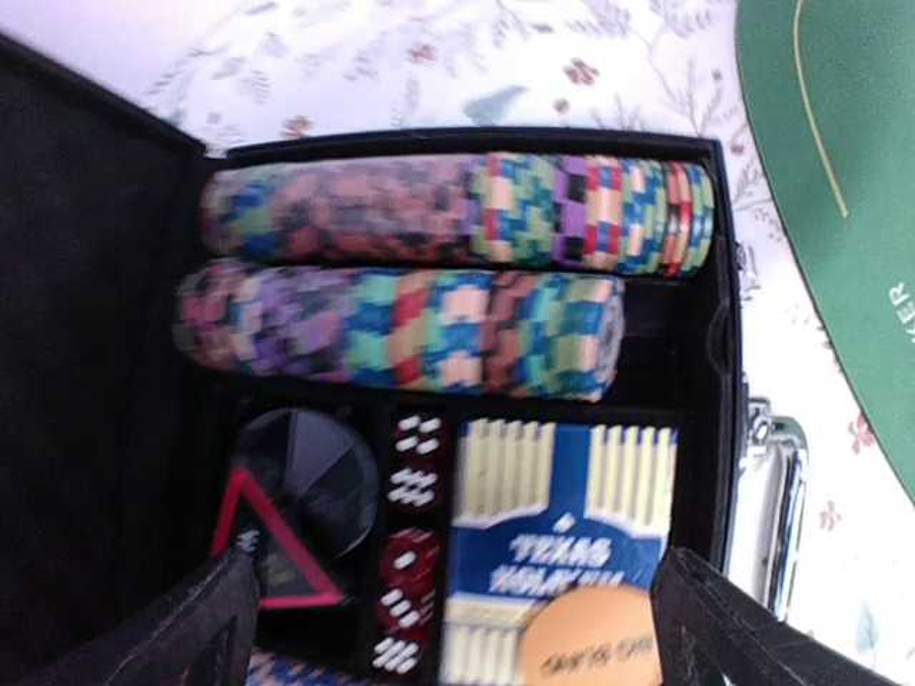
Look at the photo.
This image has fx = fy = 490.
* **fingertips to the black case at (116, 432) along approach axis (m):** 0.062
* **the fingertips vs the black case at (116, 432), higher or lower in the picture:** lower
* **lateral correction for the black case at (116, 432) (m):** left by 0.131
